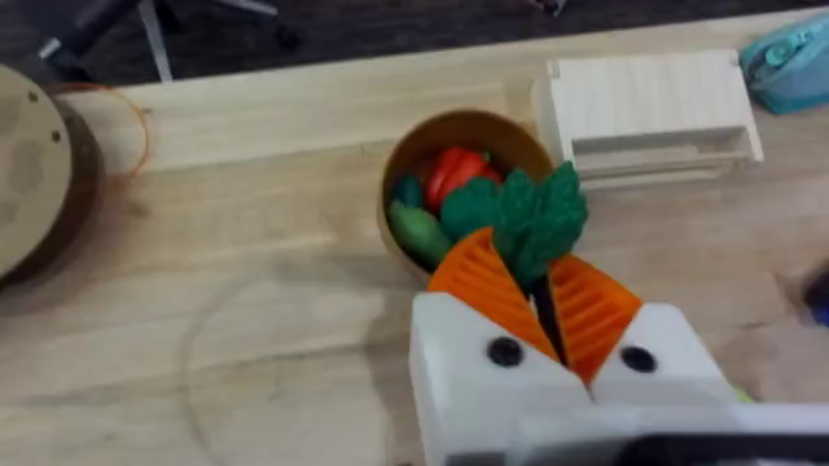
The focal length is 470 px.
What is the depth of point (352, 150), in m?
0.458
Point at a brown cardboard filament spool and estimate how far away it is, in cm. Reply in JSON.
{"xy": [49, 154], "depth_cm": 38.9}
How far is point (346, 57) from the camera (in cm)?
144.5
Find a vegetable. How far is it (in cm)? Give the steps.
Location: (461, 163)
Opposite edges: (427, 187), (486, 159)
Size in pixels = √((486 - 427)² + (187 - 159)²) = 65 px
Real size ≈ 5.5 cm
Depth = focal length × real size / size in pixels = 470 × 5.5 / 65 = 39.8 cm
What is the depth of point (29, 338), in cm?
40.6
